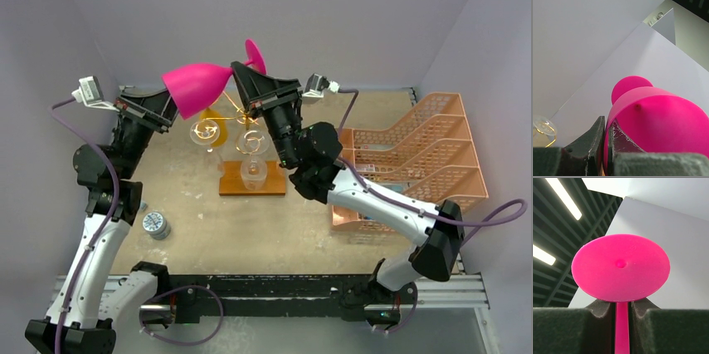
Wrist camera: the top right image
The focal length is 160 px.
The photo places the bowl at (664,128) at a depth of 18.1 cm.
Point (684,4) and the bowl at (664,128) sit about 269.5 cm from each other.
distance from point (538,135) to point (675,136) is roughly 92.5 cm
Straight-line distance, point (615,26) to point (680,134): 81.1 cm.
